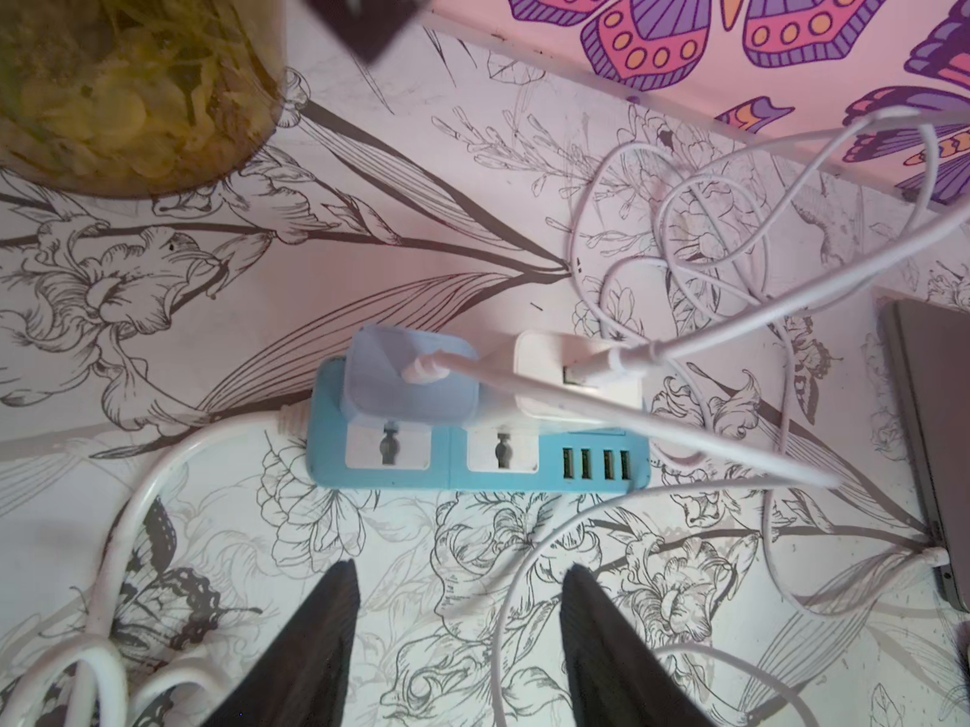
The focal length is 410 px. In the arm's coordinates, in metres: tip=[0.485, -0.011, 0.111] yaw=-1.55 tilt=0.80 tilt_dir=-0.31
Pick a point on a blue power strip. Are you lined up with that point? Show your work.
Blue power strip: pixel (579, 458)
Going straight down, the gripper lands at: (393, 538)
Offset right in the picture ≈ 0.079 m
Offset up in the picture ≈ 0.031 m
Picture right, in the arm's axes = (cos(yaw), sin(yaw)) = (cos(-1.55), sin(-1.55)) = (0.021, -1.000)
Picture up, in the arm's axes = (-sin(yaw), cos(yaw)) = (1.000, 0.021)
Move = offset right * picture right + offset up * picture up = 0.079 * (0.021, -1.000) + 0.031 * (1.000, 0.021) = (0.033, -0.078) m
Target = tip + move = (0.485, -0.011) + (0.033, -0.078) = (0.518, -0.089) m
Length of the move = sqrt(0.033^2 + (-0.078)^2) = 0.085 m
Lined up (within 0.02 m)? 0.085 >= 0.02, so no
